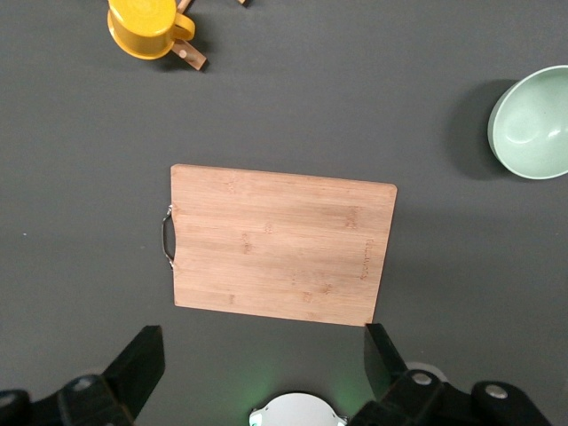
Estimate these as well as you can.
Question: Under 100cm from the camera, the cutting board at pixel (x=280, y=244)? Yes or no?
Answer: yes

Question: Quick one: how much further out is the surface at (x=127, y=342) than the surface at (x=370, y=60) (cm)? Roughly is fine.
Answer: 16

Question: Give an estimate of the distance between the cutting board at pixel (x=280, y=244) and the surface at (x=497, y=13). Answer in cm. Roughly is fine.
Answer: 42

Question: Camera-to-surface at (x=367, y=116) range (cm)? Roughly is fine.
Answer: 48

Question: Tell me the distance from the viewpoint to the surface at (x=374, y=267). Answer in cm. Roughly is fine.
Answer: 53

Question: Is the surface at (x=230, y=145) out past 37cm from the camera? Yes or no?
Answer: yes

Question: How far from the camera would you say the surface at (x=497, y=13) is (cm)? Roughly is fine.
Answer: 43

